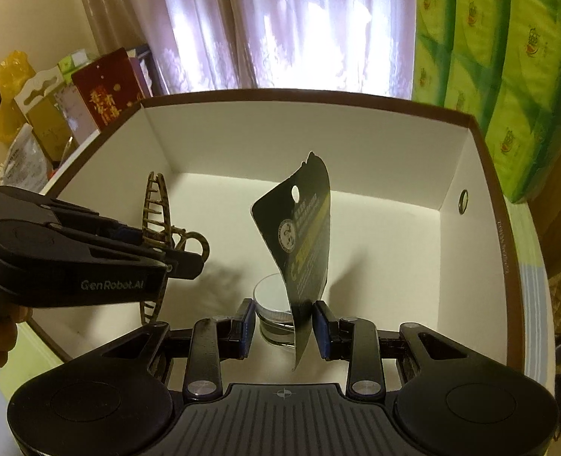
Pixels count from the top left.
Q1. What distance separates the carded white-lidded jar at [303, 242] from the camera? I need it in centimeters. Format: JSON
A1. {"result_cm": 10.6}

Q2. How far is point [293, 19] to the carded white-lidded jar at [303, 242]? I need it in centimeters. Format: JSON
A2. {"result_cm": 131.3}

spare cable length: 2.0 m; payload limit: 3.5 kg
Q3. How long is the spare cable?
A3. The spare cable is 2.0 m long.

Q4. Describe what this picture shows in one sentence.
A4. A black robotic gripper holds a small round container with a dark card attached, over a white open box with brown edges, with curtains in the background.

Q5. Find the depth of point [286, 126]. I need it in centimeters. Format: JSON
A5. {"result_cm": 24.6}

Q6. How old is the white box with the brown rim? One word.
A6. Unknown

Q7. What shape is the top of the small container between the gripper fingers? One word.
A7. Round

